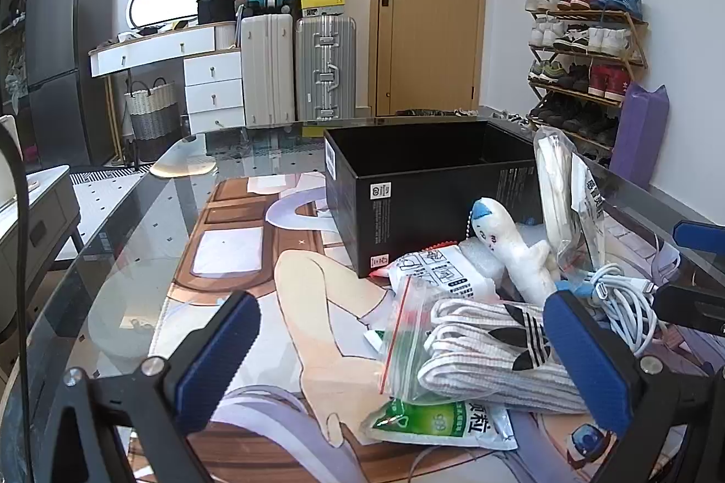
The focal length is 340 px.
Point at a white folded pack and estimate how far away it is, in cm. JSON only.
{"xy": [444, 272], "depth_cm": 19.7}
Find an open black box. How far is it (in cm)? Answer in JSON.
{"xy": [427, 181], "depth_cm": 21.3}
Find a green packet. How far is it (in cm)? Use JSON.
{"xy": [444, 421], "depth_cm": 12.0}
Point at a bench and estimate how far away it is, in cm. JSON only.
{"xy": [130, 225], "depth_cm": 25.9}
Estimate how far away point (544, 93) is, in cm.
197.3
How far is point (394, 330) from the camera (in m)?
0.148
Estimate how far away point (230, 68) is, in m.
1.611
